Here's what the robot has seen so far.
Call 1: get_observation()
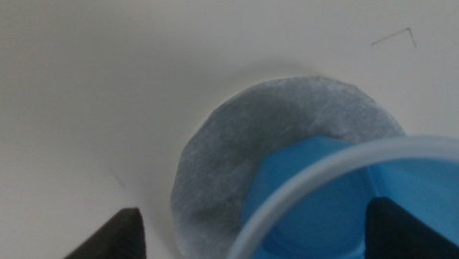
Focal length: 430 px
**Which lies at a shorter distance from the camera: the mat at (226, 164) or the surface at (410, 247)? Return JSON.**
{"answer": "surface at (410, 247)"}

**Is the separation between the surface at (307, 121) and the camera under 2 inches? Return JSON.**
{"answer": false}

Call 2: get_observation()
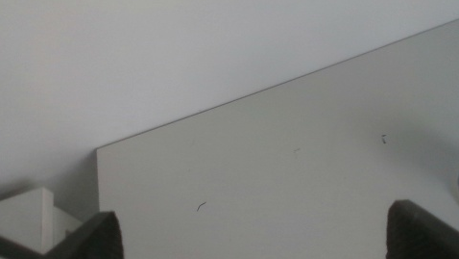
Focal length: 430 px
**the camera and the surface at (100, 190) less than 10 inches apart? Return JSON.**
{"answer": false}

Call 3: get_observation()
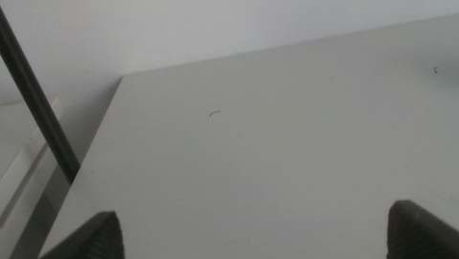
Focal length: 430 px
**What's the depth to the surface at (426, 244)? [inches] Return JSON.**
{"answer_in": 3.8}

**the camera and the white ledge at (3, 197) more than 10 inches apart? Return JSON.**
{"answer": true}

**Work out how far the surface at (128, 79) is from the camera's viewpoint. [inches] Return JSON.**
{"answer_in": 25.9}

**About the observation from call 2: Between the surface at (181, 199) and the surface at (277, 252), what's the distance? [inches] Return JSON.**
{"answer_in": 6.0}

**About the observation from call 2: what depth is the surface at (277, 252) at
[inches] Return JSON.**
{"answer_in": 20.3}

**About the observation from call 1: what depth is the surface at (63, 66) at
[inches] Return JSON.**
{"answer_in": 5.7}

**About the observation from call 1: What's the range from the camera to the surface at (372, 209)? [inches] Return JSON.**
{"answer_in": 4.4}

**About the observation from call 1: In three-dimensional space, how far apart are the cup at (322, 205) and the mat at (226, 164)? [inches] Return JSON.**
{"answer_in": 1.5}

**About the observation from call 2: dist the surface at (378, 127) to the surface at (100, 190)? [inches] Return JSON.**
{"answer_in": 15.7}

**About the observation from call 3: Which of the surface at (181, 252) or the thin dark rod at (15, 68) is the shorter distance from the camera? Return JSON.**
{"answer": "surface at (181, 252)"}

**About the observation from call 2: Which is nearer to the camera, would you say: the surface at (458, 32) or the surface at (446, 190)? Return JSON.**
{"answer": "surface at (446, 190)"}

